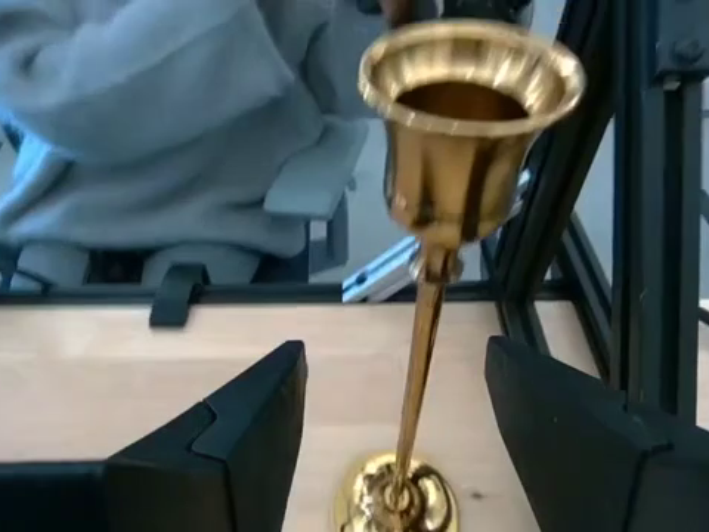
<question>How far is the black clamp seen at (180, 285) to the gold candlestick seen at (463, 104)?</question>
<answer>Approximately 31 cm.</answer>
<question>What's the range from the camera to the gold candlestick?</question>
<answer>Approximately 9 cm.</answer>
